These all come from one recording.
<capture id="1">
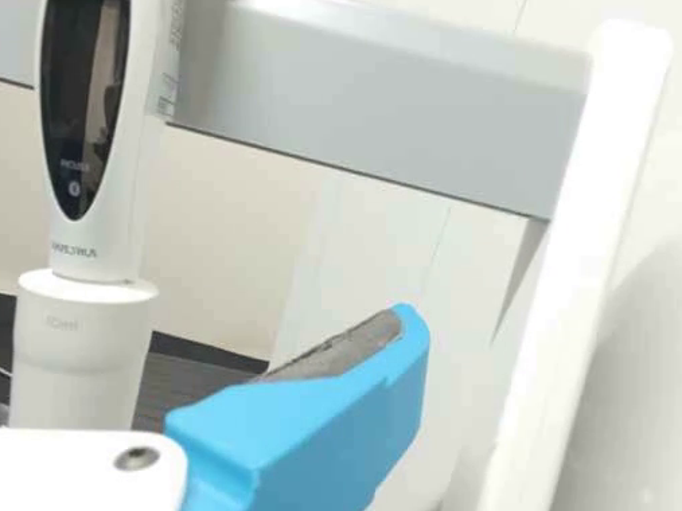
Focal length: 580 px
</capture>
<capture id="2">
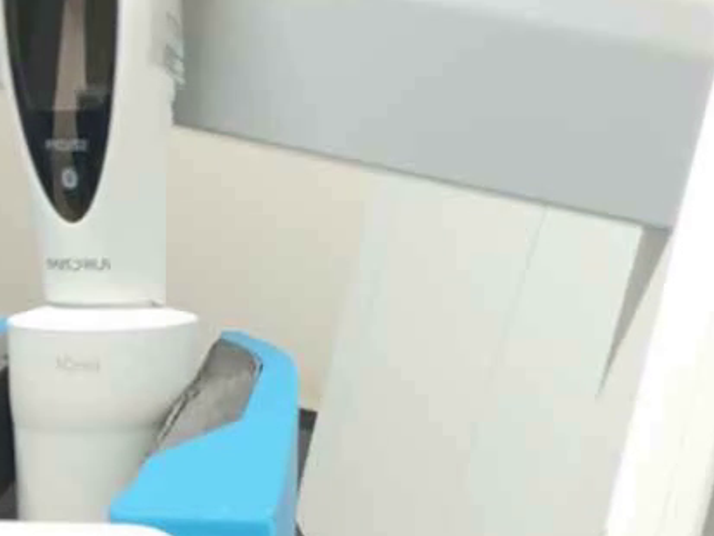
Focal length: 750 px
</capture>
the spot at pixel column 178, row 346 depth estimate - 11.3 cm.
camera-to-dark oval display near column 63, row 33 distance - 10.6 cm.
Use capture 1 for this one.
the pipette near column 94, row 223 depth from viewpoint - 15.4 cm.
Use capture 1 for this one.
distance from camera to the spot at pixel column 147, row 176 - 16.0 cm.
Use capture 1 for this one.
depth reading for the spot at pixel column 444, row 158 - 18.0 cm.
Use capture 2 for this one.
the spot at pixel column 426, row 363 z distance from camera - 38.1 cm.
